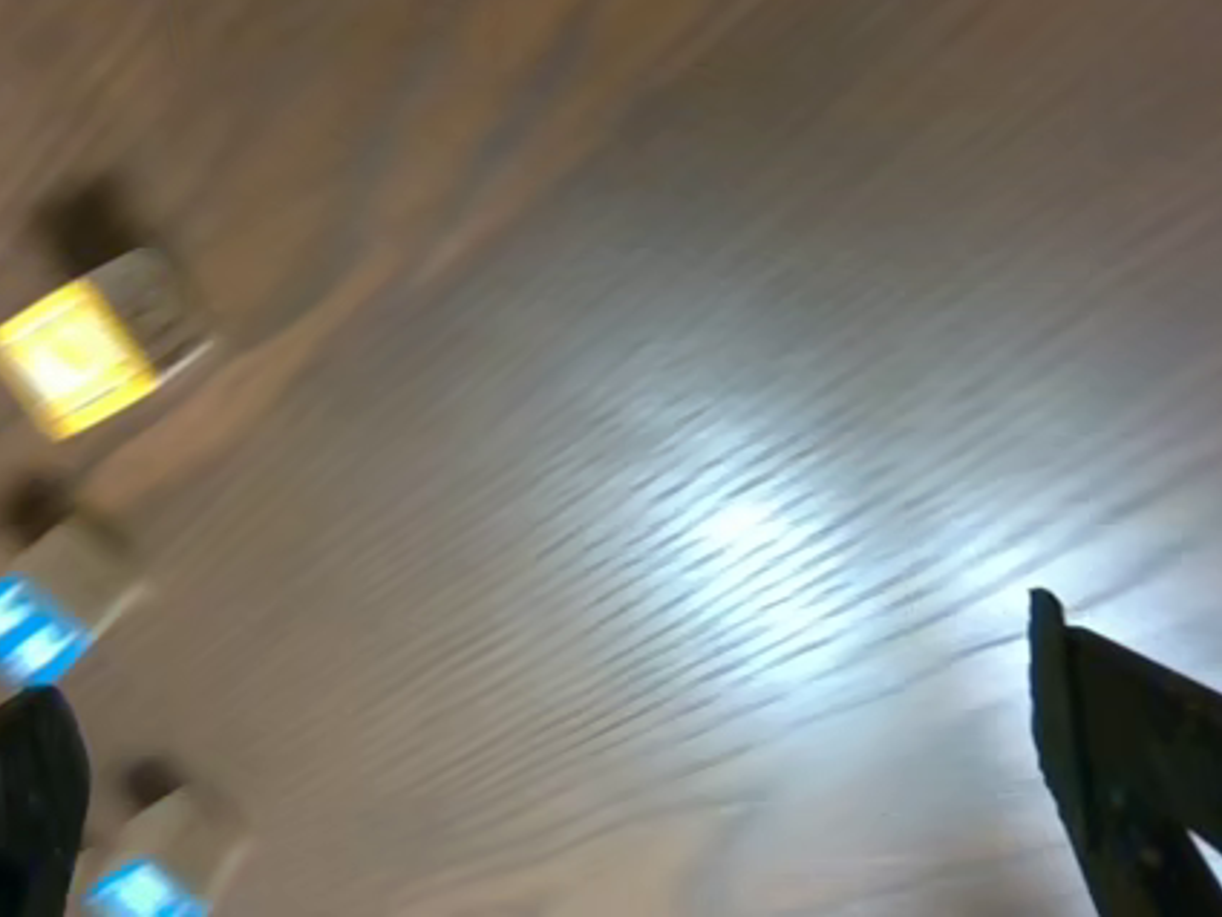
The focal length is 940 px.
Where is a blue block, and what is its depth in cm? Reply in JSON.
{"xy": [21, 632], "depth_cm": 26.1}
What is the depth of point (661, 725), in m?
0.272
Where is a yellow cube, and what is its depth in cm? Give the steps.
Pixel: (64, 356)
Edges: (31, 307), (108, 415)
Span in pixels = sqrt((108 - 31)^2 + (415 - 307)^2) = 133 px
Actual span: about 3.0 cm
Distance = focal length * actual span / span in pixels = 940 * 3.0 / 133 = 21.2 cm
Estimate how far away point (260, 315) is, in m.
0.239
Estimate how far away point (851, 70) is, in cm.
19.0
